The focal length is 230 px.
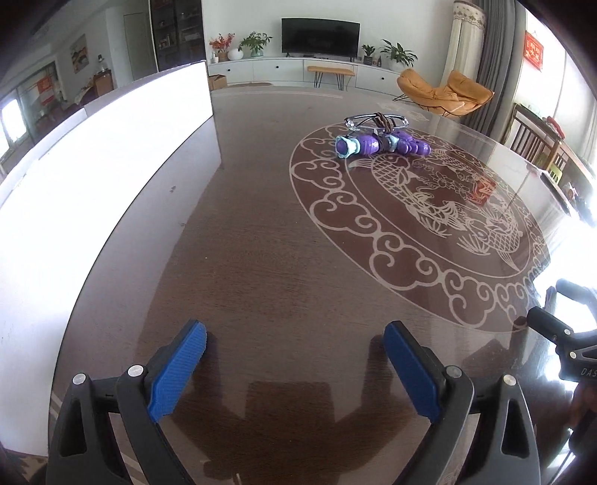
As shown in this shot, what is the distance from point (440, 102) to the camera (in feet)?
5.233

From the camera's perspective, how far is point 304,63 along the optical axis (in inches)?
92.57

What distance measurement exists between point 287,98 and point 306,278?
42.1 centimetres

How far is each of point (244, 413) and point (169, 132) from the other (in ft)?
1.055

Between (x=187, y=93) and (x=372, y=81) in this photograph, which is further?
(x=372, y=81)

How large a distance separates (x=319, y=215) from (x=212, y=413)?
17.3 centimetres

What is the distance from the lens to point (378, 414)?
0.349ft

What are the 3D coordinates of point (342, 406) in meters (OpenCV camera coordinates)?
(0.028, 0.086, 0.111)

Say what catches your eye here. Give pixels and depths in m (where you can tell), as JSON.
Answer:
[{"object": "round brown table", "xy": [261, 261], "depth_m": 0.169}, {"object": "purple toy", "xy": [380, 146], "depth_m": 0.264}, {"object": "brown hair tie", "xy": [384, 123]}, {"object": "large white box", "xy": [93, 179]}]

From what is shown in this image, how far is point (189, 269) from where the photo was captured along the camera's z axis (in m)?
0.163

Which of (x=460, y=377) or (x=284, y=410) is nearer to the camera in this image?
(x=460, y=377)

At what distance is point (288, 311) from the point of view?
14.7 centimetres

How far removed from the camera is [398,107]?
1.451 ft

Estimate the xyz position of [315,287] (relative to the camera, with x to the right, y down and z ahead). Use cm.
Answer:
(1.4, 2.2, 15.7)

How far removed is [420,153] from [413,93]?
225.7 centimetres

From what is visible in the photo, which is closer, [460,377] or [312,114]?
[460,377]

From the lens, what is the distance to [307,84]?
2581 mm

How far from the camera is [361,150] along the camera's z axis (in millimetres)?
258
